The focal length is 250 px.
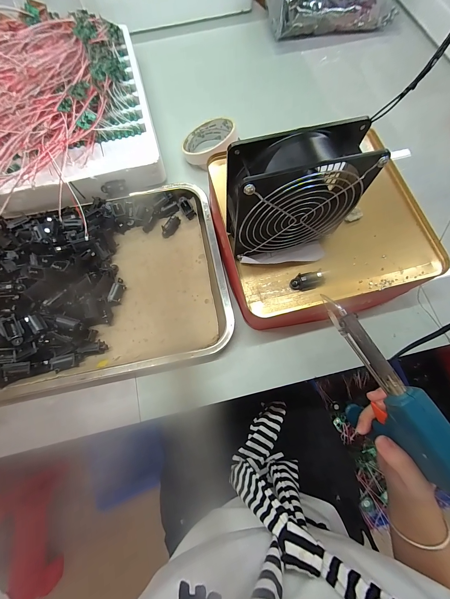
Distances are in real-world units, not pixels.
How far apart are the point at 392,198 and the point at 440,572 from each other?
1.370 ft

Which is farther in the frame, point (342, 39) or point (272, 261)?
point (342, 39)

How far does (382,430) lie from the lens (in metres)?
0.265

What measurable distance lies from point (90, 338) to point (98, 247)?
4.96 inches

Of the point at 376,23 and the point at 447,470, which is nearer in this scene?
the point at 447,470

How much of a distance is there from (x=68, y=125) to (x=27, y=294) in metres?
0.254

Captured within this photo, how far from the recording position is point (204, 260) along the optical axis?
354 millimetres

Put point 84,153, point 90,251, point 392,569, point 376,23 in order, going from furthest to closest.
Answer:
point 376,23
point 84,153
point 90,251
point 392,569

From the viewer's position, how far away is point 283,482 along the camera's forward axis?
311 millimetres

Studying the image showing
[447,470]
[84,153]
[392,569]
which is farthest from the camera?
[84,153]

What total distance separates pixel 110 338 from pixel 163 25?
0.640 meters

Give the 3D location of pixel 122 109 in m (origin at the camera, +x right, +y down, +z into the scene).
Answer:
(-0.166, -0.308, 0.398)

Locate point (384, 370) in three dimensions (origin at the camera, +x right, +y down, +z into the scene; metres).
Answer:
(0.141, 0.063, 0.218)

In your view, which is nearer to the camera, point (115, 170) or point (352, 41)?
point (115, 170)

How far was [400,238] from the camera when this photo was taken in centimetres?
29.3

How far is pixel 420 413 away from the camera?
0.660 feet

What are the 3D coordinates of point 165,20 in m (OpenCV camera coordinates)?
(-0.121, -0.568, 0.500)

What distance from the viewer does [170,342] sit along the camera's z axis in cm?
32.2

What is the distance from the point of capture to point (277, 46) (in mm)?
496

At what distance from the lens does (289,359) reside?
1.071ft

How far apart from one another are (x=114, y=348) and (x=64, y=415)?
95 mm

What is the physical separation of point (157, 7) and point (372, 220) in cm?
60.6

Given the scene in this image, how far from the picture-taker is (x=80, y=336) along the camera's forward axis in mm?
307
